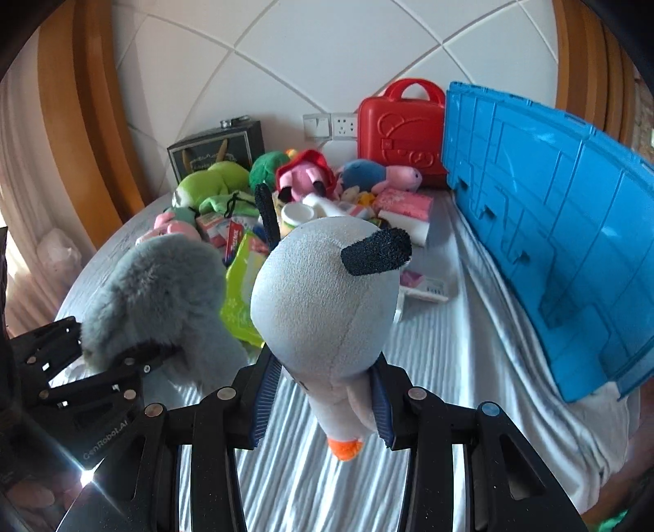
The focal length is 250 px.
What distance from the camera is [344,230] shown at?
8.8 cm

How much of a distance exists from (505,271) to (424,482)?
0.44 m

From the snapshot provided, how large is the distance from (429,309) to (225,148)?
635 millimetres

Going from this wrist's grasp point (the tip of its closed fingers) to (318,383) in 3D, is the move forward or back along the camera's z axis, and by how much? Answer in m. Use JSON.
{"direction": "back", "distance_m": 0.037}

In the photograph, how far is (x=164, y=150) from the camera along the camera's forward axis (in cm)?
68.1

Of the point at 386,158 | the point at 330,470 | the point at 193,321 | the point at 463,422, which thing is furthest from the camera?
the point at 386,158

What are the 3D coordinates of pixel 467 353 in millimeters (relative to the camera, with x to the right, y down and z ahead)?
(190, 96, 279)

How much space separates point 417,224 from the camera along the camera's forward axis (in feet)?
1.39

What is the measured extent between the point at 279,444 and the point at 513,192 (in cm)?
42.9

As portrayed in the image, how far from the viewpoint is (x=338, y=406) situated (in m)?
0.10

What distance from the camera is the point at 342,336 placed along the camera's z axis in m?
0.08

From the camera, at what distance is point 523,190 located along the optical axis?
0.767ft

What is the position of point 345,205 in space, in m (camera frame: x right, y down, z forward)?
(0.043, -0.137, 0.452)

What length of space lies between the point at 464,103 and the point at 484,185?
0.554ft

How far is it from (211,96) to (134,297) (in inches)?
29.98

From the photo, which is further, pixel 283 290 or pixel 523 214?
pixel 523 214

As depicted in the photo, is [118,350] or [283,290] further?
[118,350]

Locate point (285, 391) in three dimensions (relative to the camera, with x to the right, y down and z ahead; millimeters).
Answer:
(-42, 130, 274)

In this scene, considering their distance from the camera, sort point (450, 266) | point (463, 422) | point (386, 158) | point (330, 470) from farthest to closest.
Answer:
point (386, 158) → point (450, 266) → point (330, 470) → point (463, 422)

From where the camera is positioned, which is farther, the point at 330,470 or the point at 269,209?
the point at 330,470

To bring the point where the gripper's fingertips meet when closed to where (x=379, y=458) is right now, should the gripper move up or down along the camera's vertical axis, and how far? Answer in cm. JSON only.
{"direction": "down", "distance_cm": 15.0}

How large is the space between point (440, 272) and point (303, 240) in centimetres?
36.4

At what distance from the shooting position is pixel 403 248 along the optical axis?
5.8 centimetres

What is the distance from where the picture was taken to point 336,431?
11.2cm

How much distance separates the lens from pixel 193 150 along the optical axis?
1.932 ft

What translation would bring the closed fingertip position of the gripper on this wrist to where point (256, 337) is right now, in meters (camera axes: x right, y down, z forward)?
(-0.077, 0.031, 0.154)

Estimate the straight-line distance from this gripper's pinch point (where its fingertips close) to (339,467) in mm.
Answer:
175
